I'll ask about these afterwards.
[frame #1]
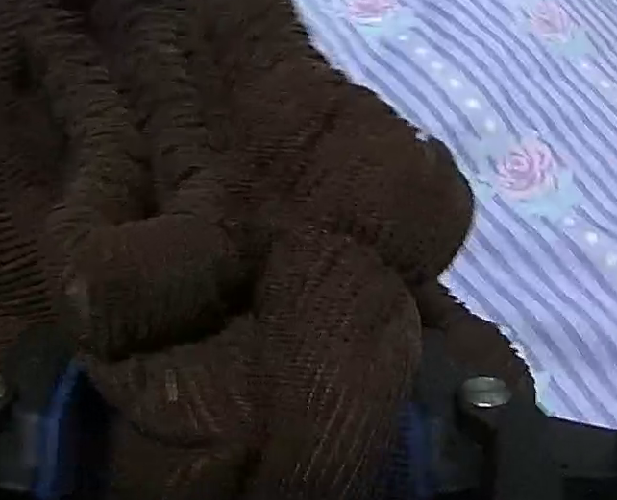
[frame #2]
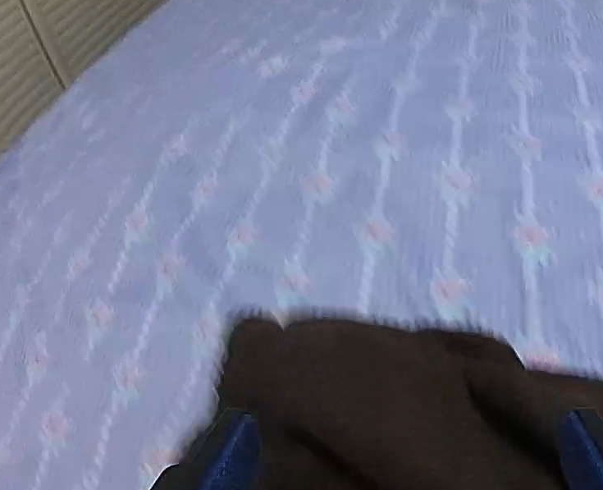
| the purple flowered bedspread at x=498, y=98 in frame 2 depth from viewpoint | 386 mm. |
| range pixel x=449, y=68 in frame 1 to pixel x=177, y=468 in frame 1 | 165 mm. |
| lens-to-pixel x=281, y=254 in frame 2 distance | 339 mm. |
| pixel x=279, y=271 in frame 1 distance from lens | 90 mm. |
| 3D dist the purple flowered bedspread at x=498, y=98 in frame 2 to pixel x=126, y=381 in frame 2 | 357 mm. |
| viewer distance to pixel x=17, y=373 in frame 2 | 347 mm. |
